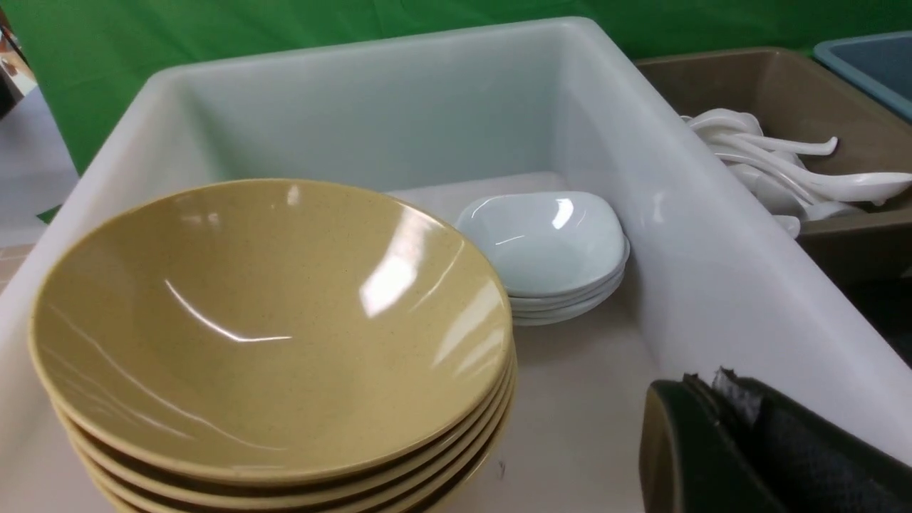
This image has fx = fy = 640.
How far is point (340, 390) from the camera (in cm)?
35.6
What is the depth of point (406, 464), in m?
0.26
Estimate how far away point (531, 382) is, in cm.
44.5
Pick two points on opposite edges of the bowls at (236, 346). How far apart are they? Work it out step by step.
Actual span ≈ 20.7 cm
Endpoints: (29, 346), (513, 346)
Apparent span = 513 − 29 = 484 px
